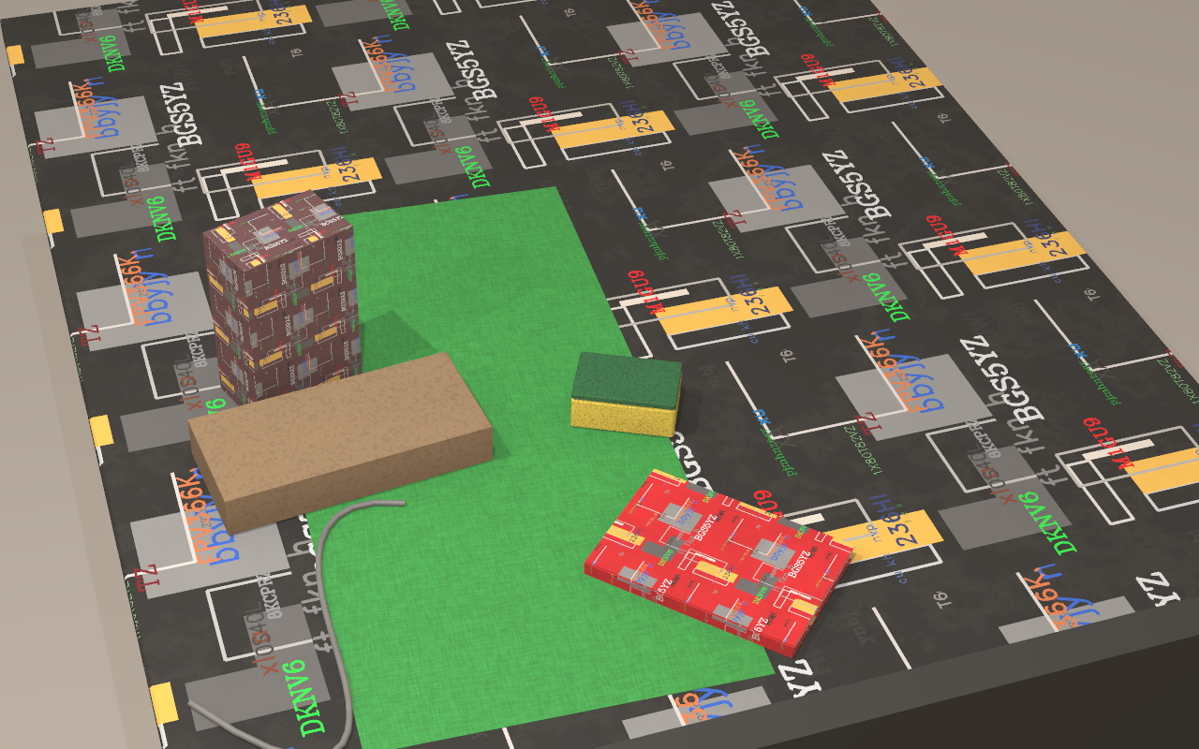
Which is closer to the camera if you compare the spot at (66, 474) and the box near (339, 441)? -> The box near (339, 441)
How much distance lies between the sponge near (626, 394) and the spot at (66, 474), point to point? -> 1.18 m
Who is nearer to the camera, the sponge near (626, 394) or the spot at (77, 420)? -> The sponge near (626, 394)
